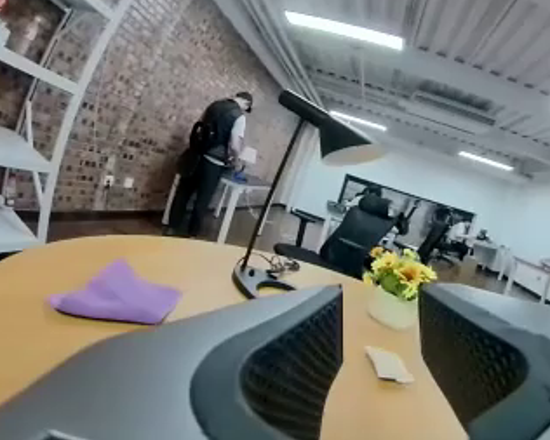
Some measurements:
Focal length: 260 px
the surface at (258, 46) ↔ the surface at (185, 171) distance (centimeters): 202.5
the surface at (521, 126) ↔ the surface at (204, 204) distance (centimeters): 476.3
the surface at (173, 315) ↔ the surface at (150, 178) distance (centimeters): 266.3
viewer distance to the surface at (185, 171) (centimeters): 260.5
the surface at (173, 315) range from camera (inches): 18.9
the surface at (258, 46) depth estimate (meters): 3.217
